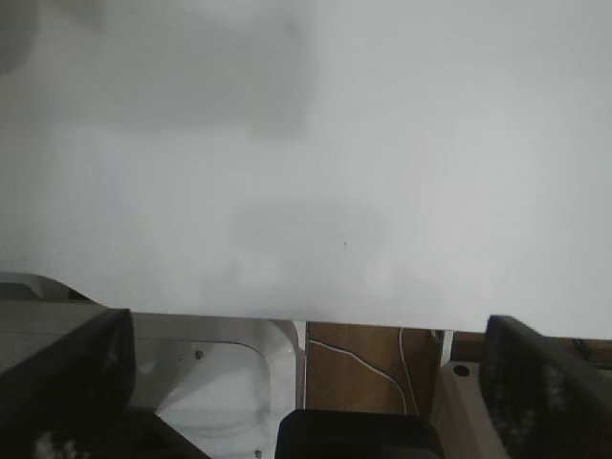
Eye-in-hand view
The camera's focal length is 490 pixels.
Question: farther from camera: the spot at pixel 217,162 or the spot at pixel 418,400?
Answer: For the spot at pixel 217,162 versus the spot at pixel 418,400, the deeper object is the spot at pixel 418,400.

Question: Depth reading at the spot at pixel 531,74? Answer in millimeters. Roughly is fine.
Answer: The camera sees the spot at pixel 531,74 at a depth of 243 mm.

Question: Depth reading at the spot at pixel 379,157? Answer in millimeters. Roughly is fine.
Answer: Seen from the camera, the spot at pixel 379,157 lies at a depth of 258 mm.

Question: Can you tell how far the spot at pixel 35,155 is from the camera? Answer in millimeters. Roughly is fine.
Answer: The camera sees the spot at pixel 35,155 at a depth of 265 mm.

